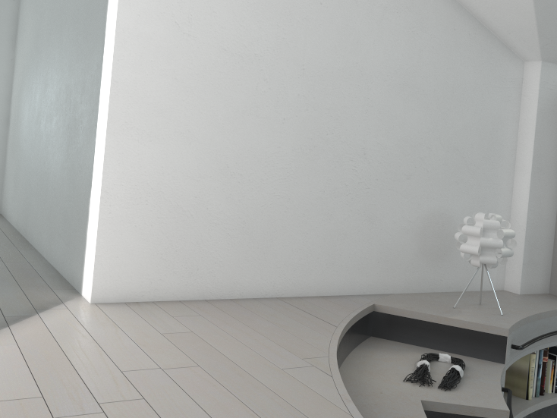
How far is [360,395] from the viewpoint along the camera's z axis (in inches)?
106

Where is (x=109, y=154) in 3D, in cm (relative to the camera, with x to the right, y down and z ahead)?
(-75, -25, 304)

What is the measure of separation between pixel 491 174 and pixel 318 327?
1.81 meters

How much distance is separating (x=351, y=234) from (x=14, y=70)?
372cm

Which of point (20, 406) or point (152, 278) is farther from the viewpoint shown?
point (152, 278)

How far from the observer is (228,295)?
3.39 meters

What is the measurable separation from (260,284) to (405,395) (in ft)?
3.37

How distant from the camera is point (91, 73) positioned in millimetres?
3319

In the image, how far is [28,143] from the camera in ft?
16.1

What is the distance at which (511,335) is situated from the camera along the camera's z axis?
335cm

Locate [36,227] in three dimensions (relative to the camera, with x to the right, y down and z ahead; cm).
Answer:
(-155, 11, 442)

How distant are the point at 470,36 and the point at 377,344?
1.92 m

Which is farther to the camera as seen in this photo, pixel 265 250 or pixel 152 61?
pixel 265 250

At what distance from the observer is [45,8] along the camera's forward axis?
15.3 ft

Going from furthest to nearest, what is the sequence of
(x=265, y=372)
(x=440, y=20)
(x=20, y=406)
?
(x=440, y=20)
(x=265, y=372)
(x=20, y=406)

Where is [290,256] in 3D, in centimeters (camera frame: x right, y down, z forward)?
(6, 24, 354)

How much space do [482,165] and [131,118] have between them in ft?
7.23

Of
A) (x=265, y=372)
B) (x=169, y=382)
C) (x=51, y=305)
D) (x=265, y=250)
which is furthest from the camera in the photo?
(x=265, y=250)

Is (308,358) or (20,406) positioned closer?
(20,406)

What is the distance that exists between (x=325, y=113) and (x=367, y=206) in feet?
1.93

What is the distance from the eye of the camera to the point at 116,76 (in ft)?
9.86

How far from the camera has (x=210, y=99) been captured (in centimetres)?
323

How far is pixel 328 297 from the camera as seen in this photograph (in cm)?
365
